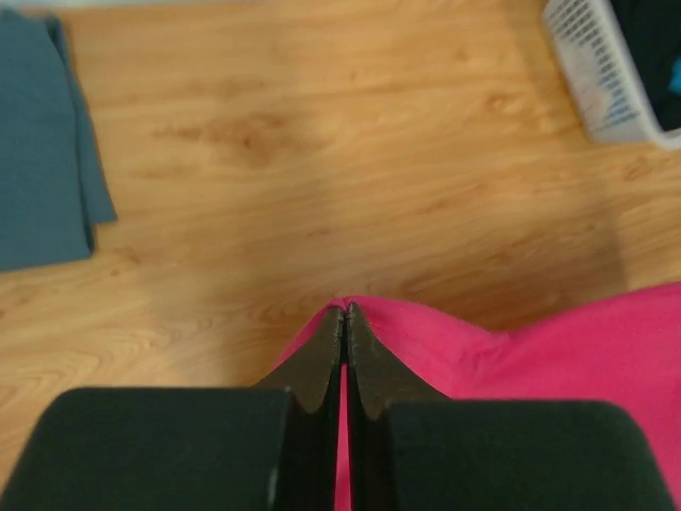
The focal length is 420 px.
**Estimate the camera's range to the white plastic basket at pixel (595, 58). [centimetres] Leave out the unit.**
47.9

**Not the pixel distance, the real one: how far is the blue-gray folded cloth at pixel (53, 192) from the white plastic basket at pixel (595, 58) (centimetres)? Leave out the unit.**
58.0

